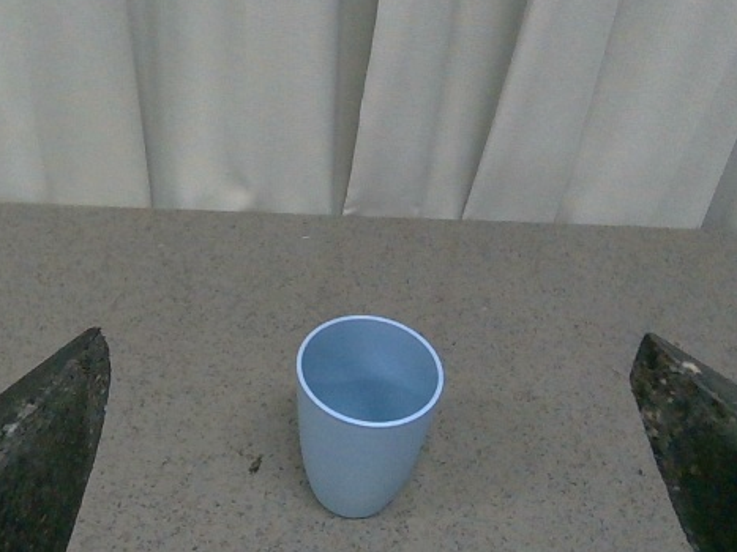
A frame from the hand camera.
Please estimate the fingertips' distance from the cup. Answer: Approximately 29.2 centimetres.
